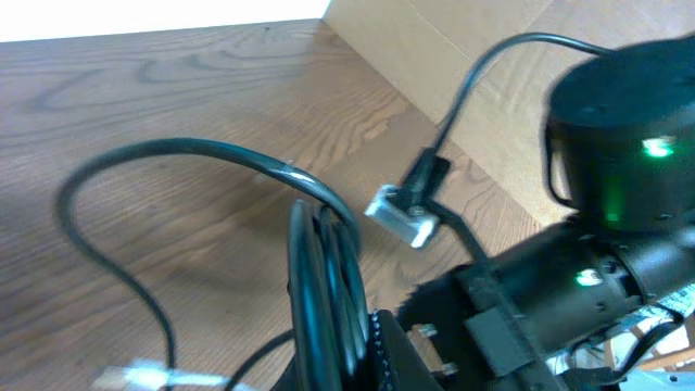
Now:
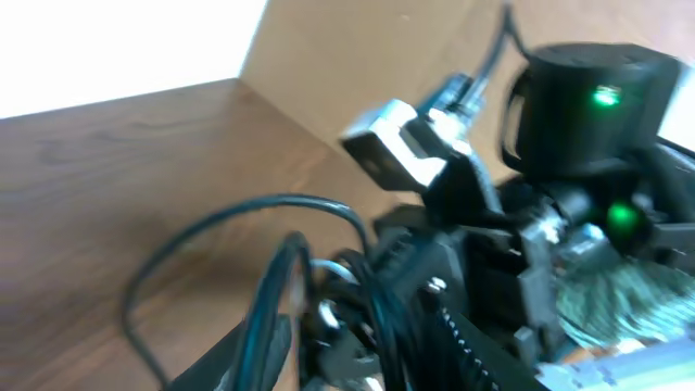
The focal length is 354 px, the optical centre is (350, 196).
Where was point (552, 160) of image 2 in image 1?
moved
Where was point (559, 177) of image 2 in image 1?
moved
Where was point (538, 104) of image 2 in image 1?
moved
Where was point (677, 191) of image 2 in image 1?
moved
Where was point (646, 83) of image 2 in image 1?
moved
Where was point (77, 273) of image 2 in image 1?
[155, 187]
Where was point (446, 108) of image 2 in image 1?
moved
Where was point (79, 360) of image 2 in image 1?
[150, 266]
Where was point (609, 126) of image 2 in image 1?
moved
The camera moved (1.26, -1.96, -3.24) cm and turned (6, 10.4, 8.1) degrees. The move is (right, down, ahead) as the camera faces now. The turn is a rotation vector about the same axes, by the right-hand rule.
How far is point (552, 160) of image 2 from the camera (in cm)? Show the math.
Match in image 1: it moved, so can't triangulate
Depth: about 19.5 cm
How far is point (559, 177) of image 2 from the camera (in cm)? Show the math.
Match in image 1: it moved, so can't triangulate
Depth: about 20.5 cm
